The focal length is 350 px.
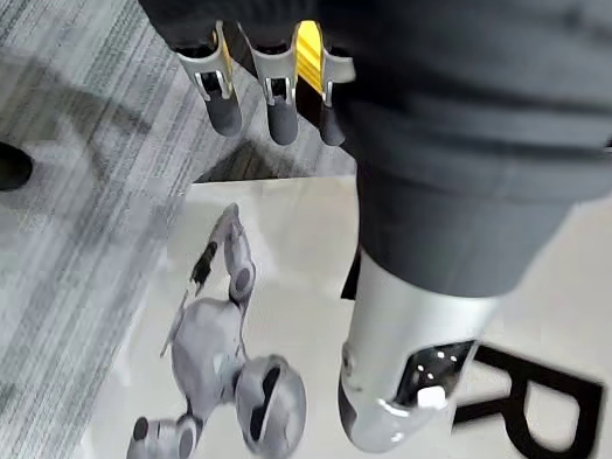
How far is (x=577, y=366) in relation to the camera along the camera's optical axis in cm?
15.8

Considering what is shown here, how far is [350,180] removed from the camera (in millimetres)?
326

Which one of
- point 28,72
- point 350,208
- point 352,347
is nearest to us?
point 352,347

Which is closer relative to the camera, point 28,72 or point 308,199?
point 308,199

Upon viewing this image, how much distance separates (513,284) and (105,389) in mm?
673

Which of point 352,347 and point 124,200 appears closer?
point 352,347

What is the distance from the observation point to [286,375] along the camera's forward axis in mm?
292

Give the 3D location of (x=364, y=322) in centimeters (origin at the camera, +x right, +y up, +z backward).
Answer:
(1.5, -2.4, -9.1)

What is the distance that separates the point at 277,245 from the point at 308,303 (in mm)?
89

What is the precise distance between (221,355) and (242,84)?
54.6cm

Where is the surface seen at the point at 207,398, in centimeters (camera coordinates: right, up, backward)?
(-9.7, -16.7, -36.2)

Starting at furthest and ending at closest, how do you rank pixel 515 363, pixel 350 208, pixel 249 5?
pixel 350 208 → pixel 515 363 → pixel 249 5

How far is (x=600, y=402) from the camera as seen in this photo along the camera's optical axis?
0.148 m

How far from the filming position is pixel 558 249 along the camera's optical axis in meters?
0.180

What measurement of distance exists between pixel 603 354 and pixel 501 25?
0.575ft

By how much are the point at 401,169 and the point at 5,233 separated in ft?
2.063

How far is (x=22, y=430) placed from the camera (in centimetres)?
53.8

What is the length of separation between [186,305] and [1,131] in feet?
1.146

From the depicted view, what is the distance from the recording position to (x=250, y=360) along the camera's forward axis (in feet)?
1.098

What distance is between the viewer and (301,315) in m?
0.306

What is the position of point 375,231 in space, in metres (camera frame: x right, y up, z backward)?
(0.014, 0.000, -0.071)

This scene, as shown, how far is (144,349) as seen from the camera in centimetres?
54.1

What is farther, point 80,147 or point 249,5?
point 80,147
